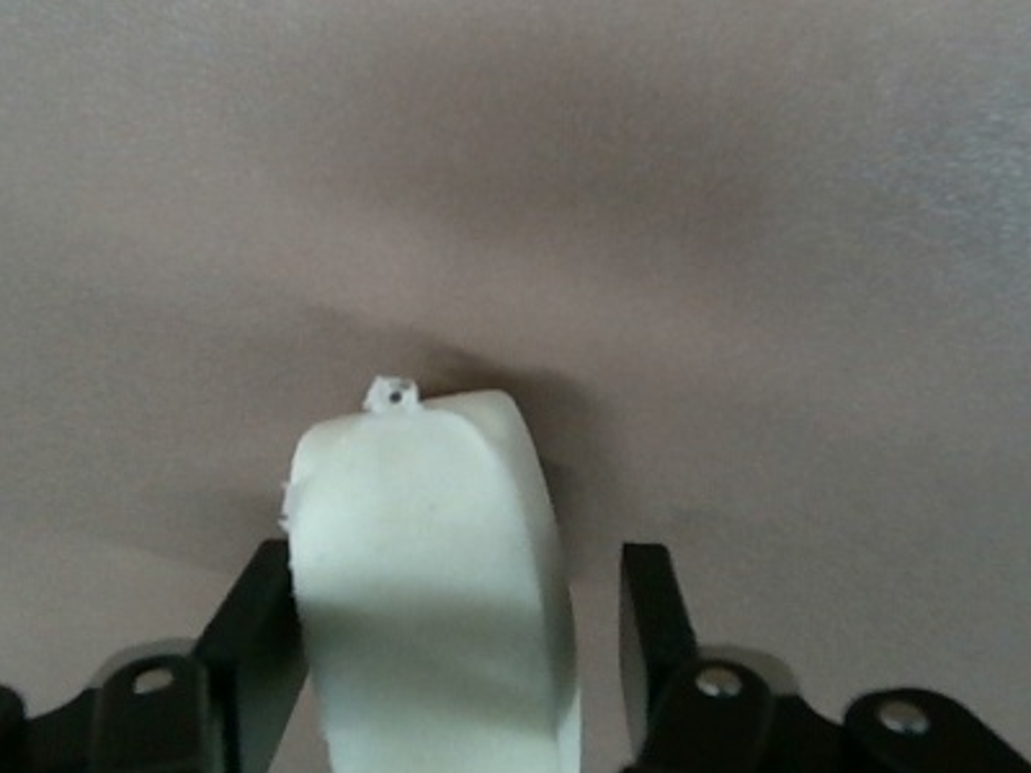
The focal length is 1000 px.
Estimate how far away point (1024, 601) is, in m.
0.173
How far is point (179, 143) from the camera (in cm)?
15.2
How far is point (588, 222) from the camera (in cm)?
15.6
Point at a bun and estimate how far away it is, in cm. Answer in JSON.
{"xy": [434, 619], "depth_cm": 13.2}
